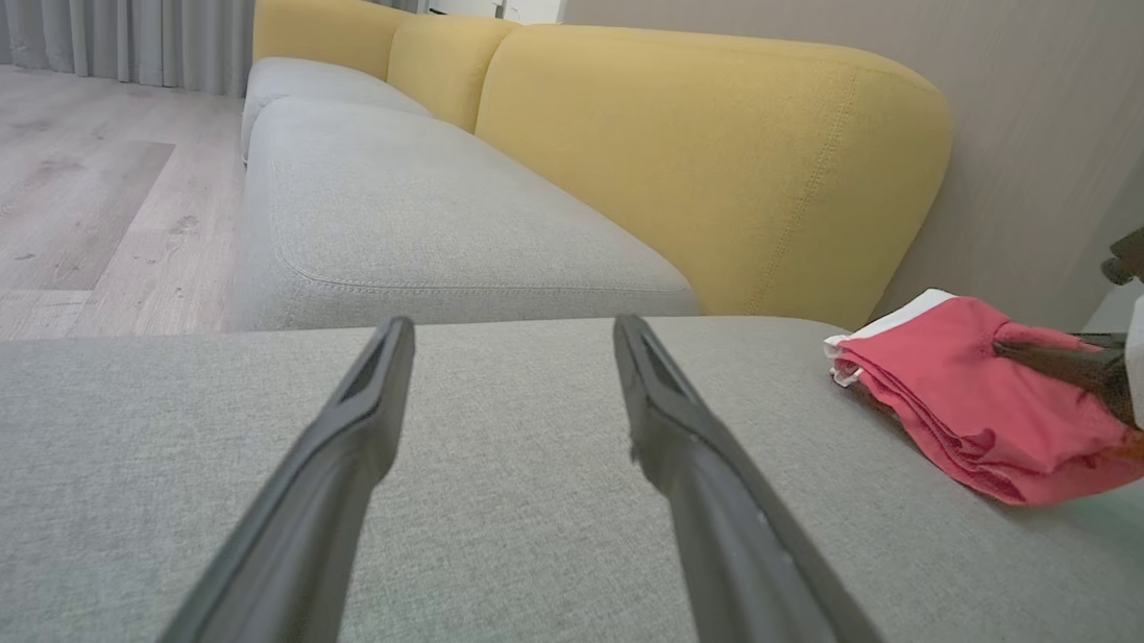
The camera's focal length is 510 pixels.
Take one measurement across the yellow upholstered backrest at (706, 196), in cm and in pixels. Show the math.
Real span ≈ 41.6 cm
Edges: (697, 292), (723, 36)
Span in the image = √((723 - 697)² + (292 - 36)²) = 257 px
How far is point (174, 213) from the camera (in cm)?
131.5
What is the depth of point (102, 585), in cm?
15.0
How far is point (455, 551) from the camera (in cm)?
18.7
